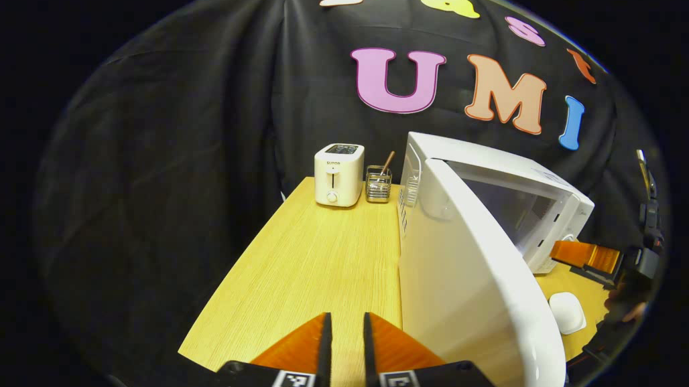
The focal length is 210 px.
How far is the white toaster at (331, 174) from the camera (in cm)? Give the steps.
Actual size ≈ 13.3 cm
Opposite edges: (314, 173), (362, 176)
Size in pixels = √((362 - 314)² + (176 - 173)²) = 48 px
Distance = focal length × actual size / size in pixels = 210 × 13.3 / 48 = 58.2 cm
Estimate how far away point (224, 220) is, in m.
0.53
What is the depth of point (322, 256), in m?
0.43
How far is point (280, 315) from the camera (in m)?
0.30
